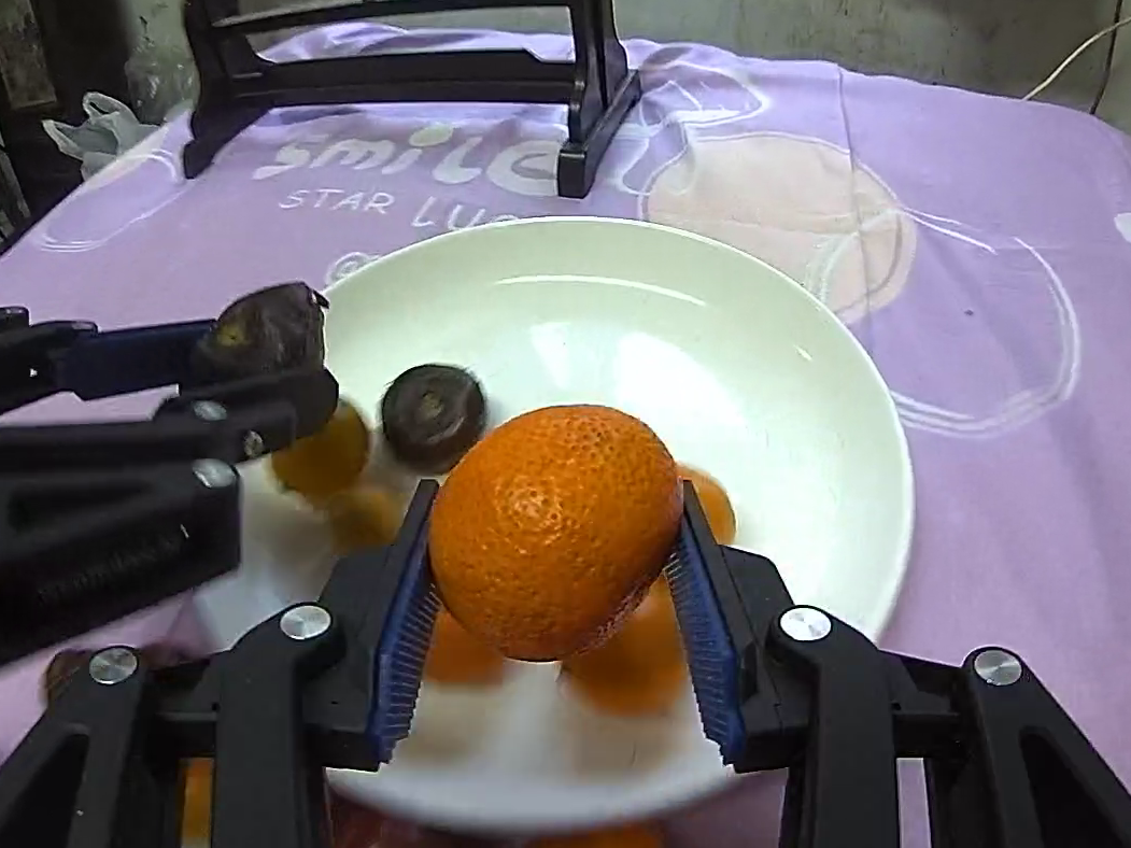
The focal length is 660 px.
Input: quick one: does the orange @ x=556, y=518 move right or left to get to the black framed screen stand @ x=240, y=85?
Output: left
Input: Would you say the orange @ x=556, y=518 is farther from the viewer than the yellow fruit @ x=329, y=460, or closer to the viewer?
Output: closer
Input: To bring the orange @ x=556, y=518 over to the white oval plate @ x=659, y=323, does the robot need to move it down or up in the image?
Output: up
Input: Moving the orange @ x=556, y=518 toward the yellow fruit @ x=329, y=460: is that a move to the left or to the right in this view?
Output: left
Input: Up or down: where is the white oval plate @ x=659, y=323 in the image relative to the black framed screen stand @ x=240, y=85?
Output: down
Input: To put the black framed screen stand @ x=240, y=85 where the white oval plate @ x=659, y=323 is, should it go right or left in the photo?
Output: right
